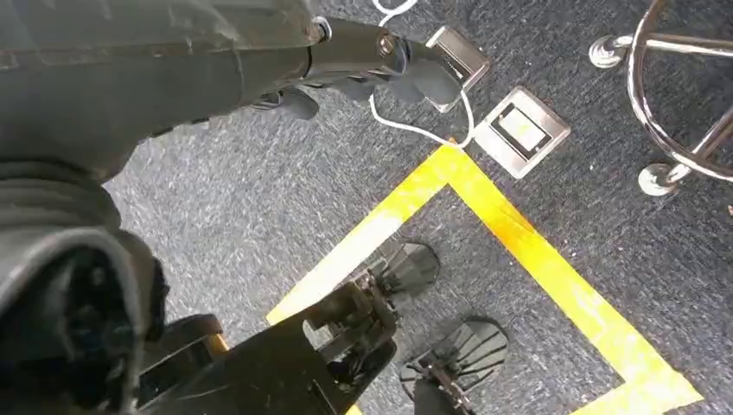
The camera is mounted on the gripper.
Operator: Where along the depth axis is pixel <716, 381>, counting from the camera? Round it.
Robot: The distance between the lens and pixel <716, 381> is 62 cm.
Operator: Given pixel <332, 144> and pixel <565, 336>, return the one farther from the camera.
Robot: Comparing pixel <565, 336> and pixel <332, 144>, the more distant object is pixel <332, 144>.
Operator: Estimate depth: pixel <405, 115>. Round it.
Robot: Measured from the camera, pixel <405, 115> is 77 cm away.
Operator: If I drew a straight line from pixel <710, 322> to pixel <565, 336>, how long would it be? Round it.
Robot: The real-world distance between pixel <710, 322> and pixel <565, 336> is approximately 22 cm.
